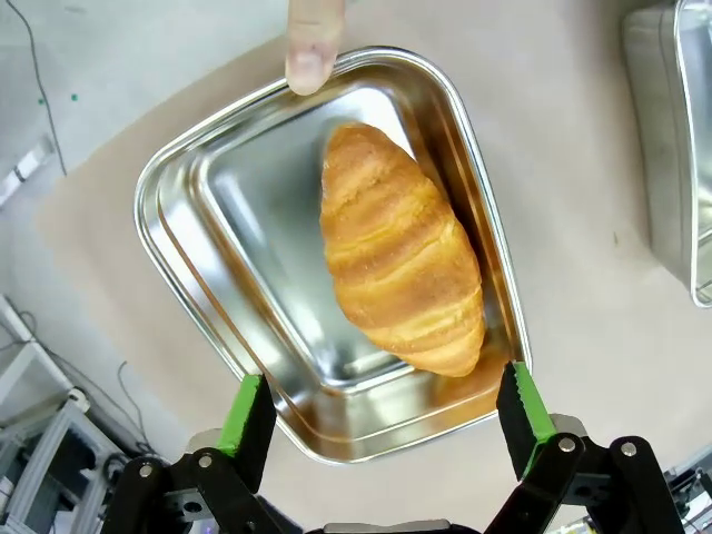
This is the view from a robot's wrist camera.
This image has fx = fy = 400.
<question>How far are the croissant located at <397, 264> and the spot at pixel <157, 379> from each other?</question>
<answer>approx. 0.187 m</answer>
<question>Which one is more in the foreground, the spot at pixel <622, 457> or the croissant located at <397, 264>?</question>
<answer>the spot at pixel <622, 457></answer>
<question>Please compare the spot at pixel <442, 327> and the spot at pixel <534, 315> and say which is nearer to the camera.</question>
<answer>the spot at pixel <442, 327></answer>
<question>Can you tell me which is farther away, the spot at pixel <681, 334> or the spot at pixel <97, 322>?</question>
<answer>the spot at pixel <681, 334></answer>
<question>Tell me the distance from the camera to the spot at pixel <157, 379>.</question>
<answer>approx. 0.245 m</answer>
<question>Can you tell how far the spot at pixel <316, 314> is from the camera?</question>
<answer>approx. 0.224 m</answer>
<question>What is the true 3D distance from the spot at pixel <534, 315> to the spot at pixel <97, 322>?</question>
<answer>approx. 0.278 m</answer>
